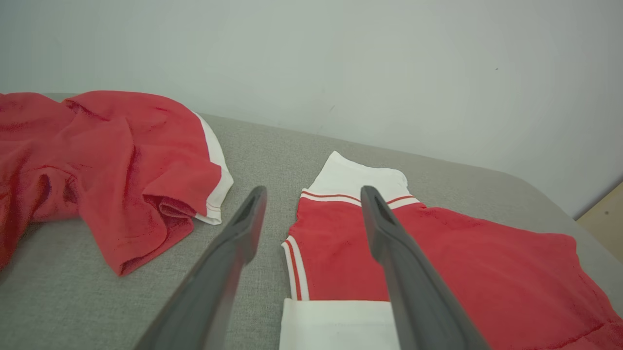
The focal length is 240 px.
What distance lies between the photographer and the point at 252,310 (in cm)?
16.9

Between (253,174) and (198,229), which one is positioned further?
(253,174)

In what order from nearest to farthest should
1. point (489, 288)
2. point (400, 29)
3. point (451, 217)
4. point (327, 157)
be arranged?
point (489, 288)
point (451, 217)
point (327, 157)
point (400, 29)

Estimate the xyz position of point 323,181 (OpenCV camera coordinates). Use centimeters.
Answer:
(1.8, 1.8, 29.9)

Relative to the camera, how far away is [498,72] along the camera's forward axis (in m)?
0.562

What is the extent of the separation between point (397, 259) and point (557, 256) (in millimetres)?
402

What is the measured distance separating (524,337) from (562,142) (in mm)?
827

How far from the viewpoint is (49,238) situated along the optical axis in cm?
17.0

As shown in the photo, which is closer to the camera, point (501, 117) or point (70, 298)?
point (70, 298)

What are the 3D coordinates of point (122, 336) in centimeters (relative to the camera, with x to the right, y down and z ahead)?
(-11.5, 10.5, 13.9)

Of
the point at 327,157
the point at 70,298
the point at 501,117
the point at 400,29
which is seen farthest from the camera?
the point at 501,117

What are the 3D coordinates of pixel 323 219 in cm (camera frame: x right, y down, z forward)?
(1.4, 5.3, 23.7)

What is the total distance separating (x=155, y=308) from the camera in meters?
0.154

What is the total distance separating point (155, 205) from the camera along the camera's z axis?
0.181 metres

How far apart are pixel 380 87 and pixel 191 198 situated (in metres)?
0.501

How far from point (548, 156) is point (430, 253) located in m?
0.830

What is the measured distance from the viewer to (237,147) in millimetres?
321

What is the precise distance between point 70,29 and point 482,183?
84.4 cm

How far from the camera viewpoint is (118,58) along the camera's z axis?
1.544ft

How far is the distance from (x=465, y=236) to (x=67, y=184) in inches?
15.69

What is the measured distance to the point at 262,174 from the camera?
0.932 ft

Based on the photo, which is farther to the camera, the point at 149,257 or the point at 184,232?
the point at 184,232

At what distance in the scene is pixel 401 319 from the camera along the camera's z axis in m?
0.062
